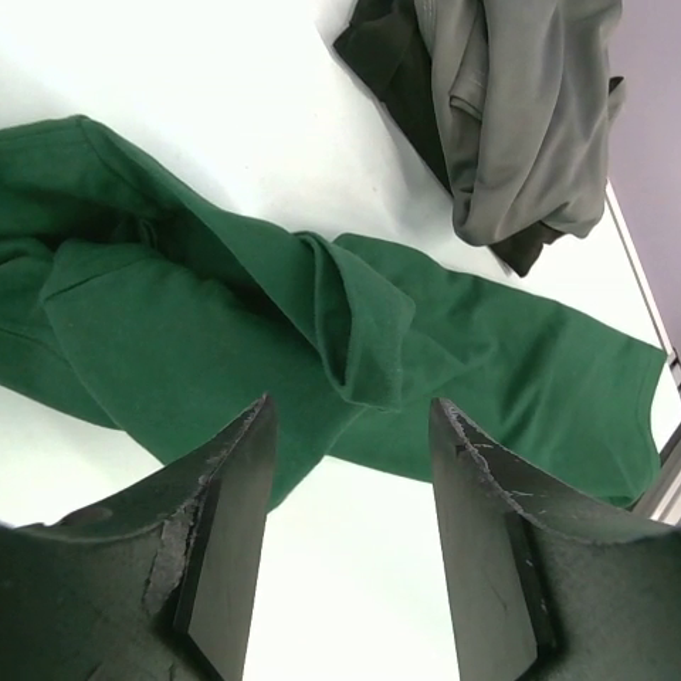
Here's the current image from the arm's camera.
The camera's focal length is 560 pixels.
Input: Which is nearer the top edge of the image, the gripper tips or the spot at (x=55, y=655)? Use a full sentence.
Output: The gripper tips are nearer the top of the image than the spot at (x=55, y=655).
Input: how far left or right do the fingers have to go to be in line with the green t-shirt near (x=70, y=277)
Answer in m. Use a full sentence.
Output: Measured left/right from the fingertips, the green t-shirt sits 0.112 m left.
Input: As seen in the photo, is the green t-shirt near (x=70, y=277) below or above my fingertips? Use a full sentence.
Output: In the photo, the green t-shirt near (x=70, y=277) is above the fingertips.
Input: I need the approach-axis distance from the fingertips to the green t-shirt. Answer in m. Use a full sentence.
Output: Measured along the approach axis, the fingertips are short of the green t-shirt by 0.080 m.
